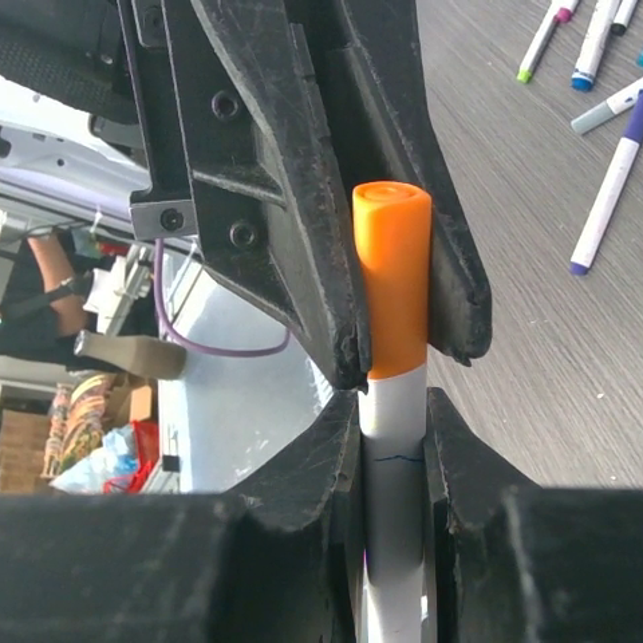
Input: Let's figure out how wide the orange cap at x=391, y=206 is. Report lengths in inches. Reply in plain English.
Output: Maybe 0.4 inches.
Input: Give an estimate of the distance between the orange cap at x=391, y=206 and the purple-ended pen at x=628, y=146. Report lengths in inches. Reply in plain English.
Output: Around 13.1 inches, point to point.
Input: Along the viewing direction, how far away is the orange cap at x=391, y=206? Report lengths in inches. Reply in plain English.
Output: 3.5 inches, roughly.
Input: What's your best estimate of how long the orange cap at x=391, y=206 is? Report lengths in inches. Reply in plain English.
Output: Roughly 1.3 inches at its longest.
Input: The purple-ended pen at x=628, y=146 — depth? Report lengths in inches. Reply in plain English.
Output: It's roughly 14.6 inches from the lens.
